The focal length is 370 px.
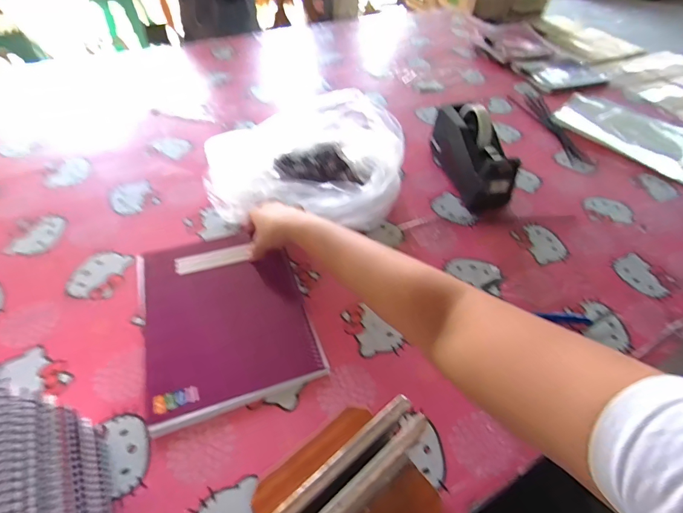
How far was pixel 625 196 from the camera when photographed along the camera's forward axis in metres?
0.688

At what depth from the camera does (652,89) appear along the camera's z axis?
1.941 metres

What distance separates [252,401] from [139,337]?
0.169 meters

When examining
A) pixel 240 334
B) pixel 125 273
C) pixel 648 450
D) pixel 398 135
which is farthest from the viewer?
pixel 398 135

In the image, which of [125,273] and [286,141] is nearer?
[125,273]

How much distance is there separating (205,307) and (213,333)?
4.4cm

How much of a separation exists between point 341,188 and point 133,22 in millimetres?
2359

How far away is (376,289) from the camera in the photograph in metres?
0.367

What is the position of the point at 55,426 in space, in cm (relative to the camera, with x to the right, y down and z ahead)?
(-23.5, 13.9, 30.4)

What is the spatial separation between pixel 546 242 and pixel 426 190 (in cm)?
21.5

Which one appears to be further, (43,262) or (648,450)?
(43,262)

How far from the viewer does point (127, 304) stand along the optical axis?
486mm

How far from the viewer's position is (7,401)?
26.1 centimetres

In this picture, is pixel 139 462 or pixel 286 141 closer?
pixel 139 462

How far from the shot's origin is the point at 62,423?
0.316 meters

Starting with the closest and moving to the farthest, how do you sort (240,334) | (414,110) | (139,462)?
1. (139,462)
2. (240,334)
3. (414,110)

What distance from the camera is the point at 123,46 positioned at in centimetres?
216.0

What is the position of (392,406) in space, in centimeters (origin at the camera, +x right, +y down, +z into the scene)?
(4.3, 12.6, 30.9)

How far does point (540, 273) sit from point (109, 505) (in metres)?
0.594

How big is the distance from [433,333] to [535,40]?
1290 millimetres

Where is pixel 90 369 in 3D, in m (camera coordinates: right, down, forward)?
(-0.295, 0.132, 0.434)

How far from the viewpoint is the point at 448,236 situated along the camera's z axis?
0.601m

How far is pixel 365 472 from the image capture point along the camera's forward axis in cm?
28.3
